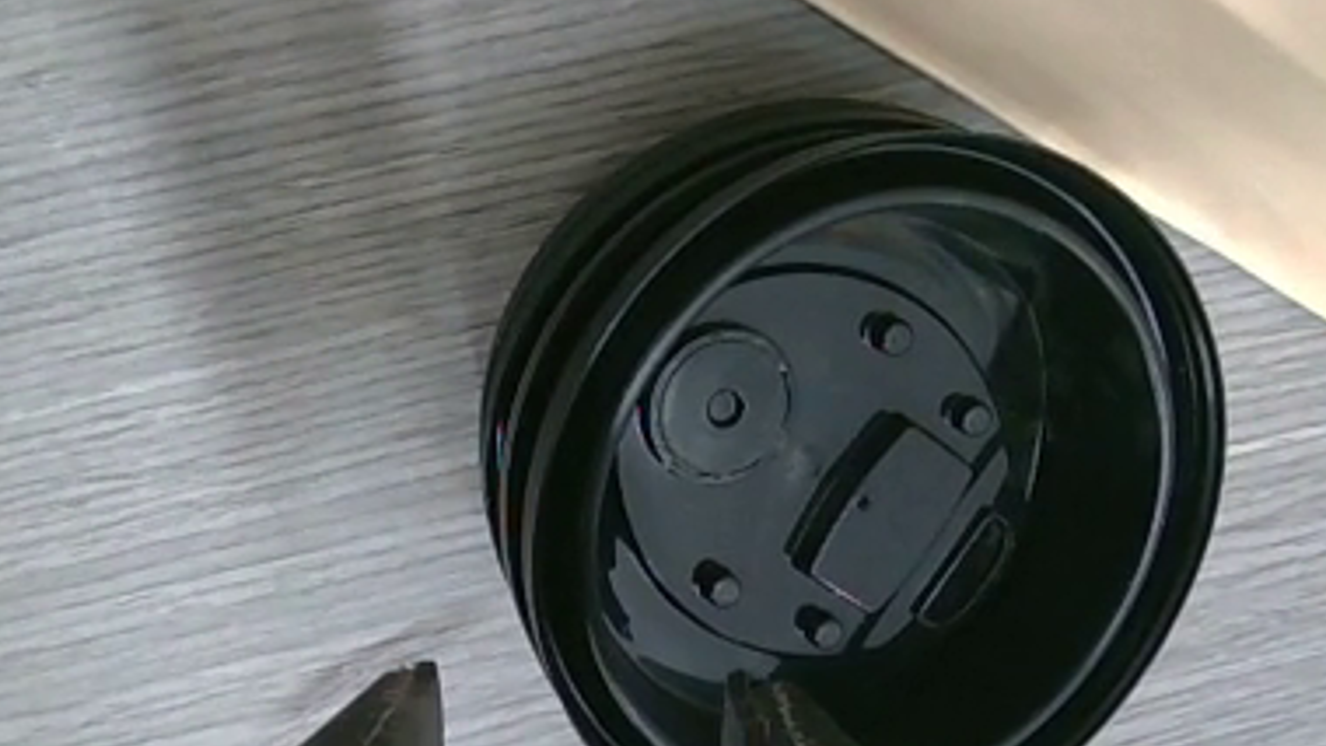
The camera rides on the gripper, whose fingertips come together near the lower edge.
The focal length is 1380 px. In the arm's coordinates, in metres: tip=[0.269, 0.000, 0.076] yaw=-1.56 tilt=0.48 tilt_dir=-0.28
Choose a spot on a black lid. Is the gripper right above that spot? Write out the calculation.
Black lid: pixel (855, 394)
Going straight down, the gripper lands at: (573, 659)
Error right in the image ≈ 0.038 m
Error up in the image ≈ 0.026 m
Image right, in the arm's axes = (cos(yaw), sin(yaw)) = (cos(-1.56), sin(-1.56)) = (0.011, -1.000)
Image up, in the arm's axes = (-sin(yaw), cos(yaw)) = (1.000, 0.011)
Move = error right × image right + error up × image up = 0.038 × (0.011, -1.000) + 0.026 × (1.000, 0.011) = (0.026, -0.038) m
New position = tip + move = (0.269, 0.000) + (0.026, -0.038) = (0.295, -0.038) m
Distance to move = √(0.026² + (-0.038)²) = 0.046 m
Lined up (within 0.02 m)? 0.046 ≥ 0.02, so no
